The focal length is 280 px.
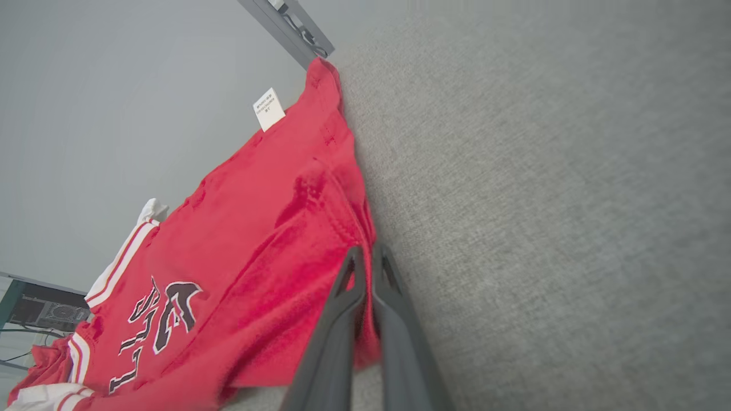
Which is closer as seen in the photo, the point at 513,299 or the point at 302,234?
the point at 513,299

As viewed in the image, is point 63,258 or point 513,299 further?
point 63,258

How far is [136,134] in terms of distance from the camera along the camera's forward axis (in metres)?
0.56

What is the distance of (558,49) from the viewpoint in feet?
0.35

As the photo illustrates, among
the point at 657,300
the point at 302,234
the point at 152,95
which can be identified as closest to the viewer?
the point at 657,300

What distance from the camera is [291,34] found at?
1.633 feet

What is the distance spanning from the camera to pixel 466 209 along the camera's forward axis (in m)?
0.10

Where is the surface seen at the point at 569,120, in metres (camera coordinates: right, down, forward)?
(0.068, -0.036, 0.093)

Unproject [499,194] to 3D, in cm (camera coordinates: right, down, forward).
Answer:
(4.6, -1.2, 9.6)

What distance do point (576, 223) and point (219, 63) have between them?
24.03 inches

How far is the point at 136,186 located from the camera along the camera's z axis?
2.121 ft

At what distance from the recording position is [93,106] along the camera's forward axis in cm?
50.5

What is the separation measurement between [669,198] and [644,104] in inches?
1.28

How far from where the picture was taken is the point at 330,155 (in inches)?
6.15

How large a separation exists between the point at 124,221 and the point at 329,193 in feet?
2.73

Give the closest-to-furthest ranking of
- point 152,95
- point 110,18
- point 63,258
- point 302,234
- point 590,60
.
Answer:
point 590,60 < point 302,234 < point 110,18 < point 152,95 < point 63,258

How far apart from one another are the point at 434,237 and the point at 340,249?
0.04 m

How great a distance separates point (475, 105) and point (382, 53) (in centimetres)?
10.3

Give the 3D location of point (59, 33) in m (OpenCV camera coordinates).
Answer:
(-0.489, -0.313, 0.415)

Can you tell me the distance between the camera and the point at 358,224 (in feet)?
0.39

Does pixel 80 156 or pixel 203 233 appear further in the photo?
pixel 80 156

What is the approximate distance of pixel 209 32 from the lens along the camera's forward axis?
0.46 metres
